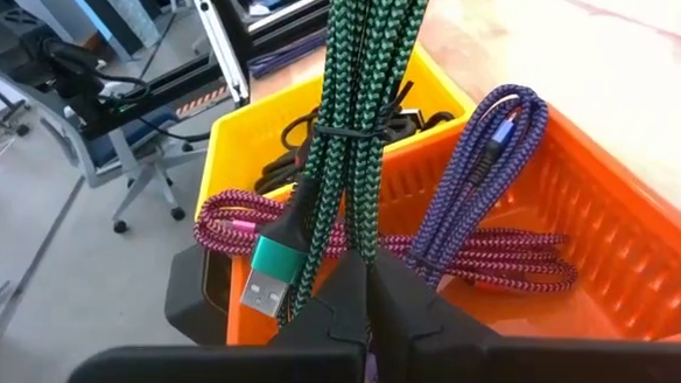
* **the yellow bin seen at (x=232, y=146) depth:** 0.268 m
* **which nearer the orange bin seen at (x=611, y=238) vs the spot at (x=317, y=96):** the orange bin seen at (x=611, y=238)
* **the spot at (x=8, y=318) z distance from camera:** 1.819 m
